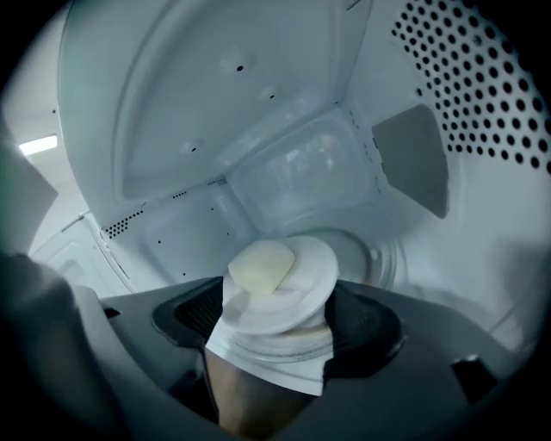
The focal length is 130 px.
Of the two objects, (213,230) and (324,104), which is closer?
(324,104)

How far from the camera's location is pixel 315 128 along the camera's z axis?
0.621ft

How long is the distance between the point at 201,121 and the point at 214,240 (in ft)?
0.664

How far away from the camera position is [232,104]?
0.118 m

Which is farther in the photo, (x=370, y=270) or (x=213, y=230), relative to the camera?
(x=213, y=230)

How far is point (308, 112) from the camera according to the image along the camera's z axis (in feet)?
0.543

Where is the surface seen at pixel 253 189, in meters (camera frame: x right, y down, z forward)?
(-0.049, -0.065, 0.289)

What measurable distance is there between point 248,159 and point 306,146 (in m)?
0.120

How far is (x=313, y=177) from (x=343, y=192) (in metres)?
0.062

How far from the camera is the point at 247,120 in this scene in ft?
0.523

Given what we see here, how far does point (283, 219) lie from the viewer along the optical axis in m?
0.296

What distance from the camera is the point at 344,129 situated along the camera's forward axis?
0.546 ft

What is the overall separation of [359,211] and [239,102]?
0.230m

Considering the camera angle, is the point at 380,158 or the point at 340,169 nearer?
the point at 380,158

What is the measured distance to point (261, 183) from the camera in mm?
276

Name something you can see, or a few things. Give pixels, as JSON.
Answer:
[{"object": "white dish", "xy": [296, 289]}, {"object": "glass turntable", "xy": [379, 257]}]

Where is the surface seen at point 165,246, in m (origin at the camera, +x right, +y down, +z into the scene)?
(-0.162, 0.042, 0.157)

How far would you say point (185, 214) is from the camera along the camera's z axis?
0.203 m
